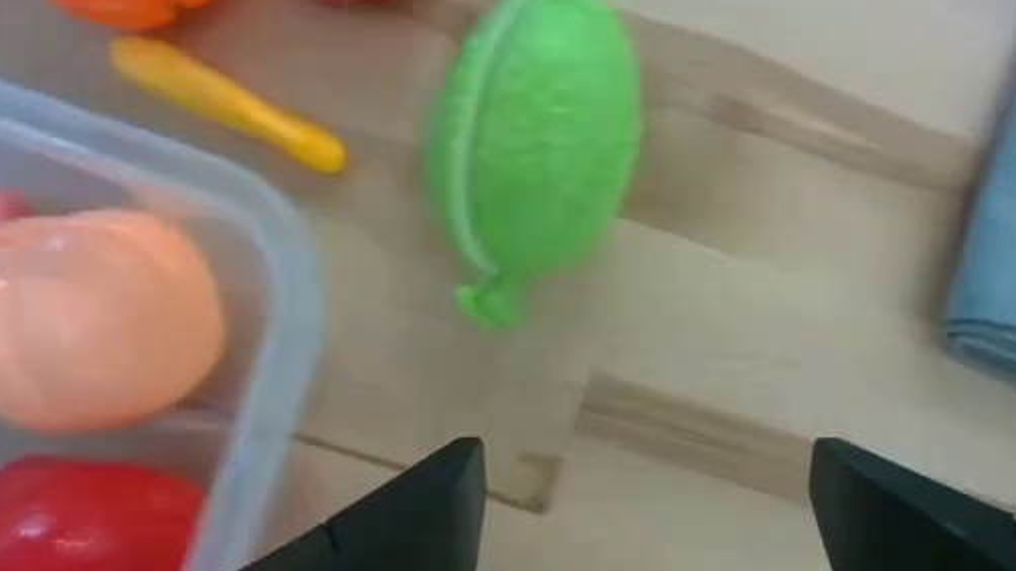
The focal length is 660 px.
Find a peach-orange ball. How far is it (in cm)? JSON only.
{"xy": [92, 318], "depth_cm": 13.3}
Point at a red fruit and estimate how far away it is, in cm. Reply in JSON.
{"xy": [73, 525], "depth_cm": 13.2}
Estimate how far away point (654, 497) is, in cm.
19.0
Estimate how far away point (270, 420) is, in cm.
11.8
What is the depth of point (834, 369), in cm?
19.5
